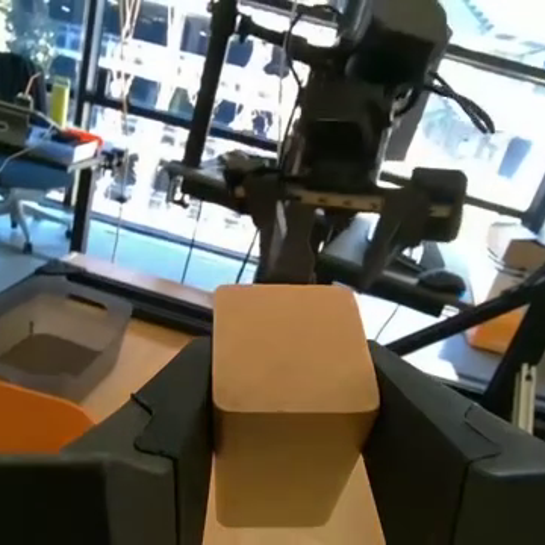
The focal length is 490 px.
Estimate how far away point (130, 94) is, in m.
3.395
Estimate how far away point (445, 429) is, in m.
0.066
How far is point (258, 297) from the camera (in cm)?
10.0
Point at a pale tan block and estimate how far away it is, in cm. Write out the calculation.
Pixel: (295, 388)
Edge pixels: (214, 405), (377, 405)
Size in the image = 377 - 214 = 163 px
True size ~ 2.8 cm
Depth = focal length * true size / size in the image = 490 * 2.8 / 163 = 8.4 cm
